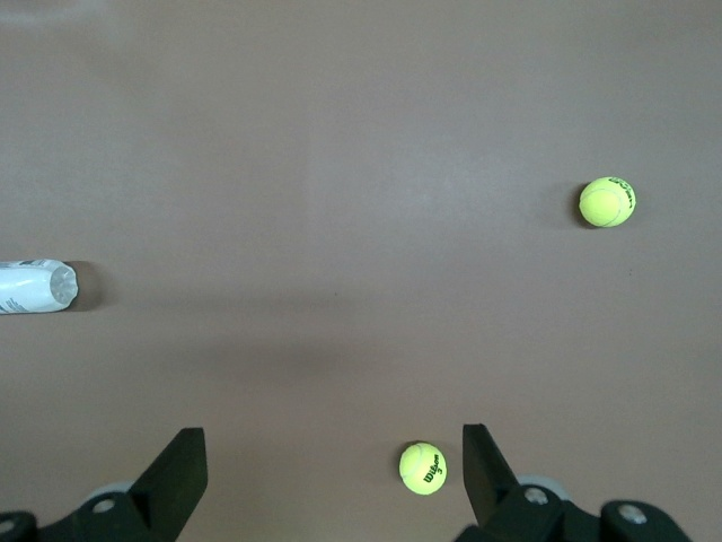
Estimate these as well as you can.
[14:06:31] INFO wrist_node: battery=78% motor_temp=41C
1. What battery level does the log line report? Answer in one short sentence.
The log line reports a battery level of 78%.
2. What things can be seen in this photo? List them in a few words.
Two tennis balls, a white cylindrical container, gripper fingers
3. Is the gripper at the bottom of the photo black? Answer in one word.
Yes
4. Who's farther from the camera here, the spot at pixel (99, 510) or the spot at pixel (544, 191)?
the spot at pixel (544, 191)
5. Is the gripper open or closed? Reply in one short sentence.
The gripper is open.
